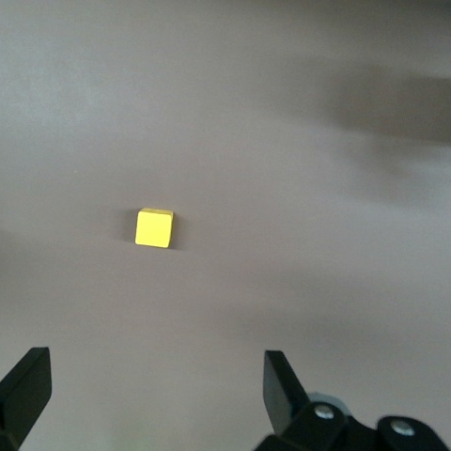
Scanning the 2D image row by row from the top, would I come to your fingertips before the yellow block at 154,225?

No.

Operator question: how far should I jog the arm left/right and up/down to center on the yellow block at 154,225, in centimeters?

Left by 3.0 centimeters, up by 1.9 centimeters.

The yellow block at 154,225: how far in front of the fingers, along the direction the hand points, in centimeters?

Approx. 37.9 centimeters.

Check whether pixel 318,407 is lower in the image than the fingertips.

Yes.

